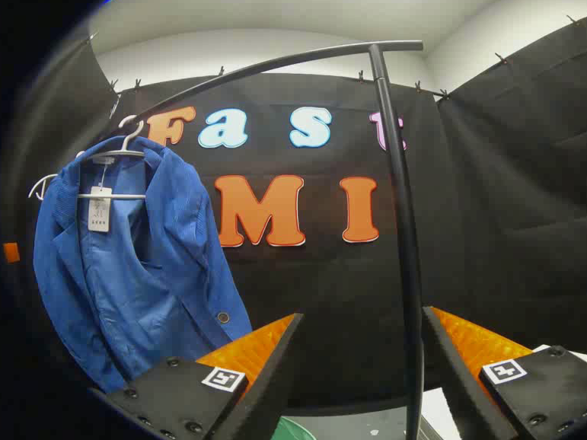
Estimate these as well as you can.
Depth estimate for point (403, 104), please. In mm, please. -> 1180
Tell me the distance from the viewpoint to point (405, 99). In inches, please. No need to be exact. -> 47
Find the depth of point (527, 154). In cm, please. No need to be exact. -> 67
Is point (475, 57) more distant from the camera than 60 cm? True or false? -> True.
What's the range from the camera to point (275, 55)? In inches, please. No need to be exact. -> 71
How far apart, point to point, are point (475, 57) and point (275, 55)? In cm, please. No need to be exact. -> 190
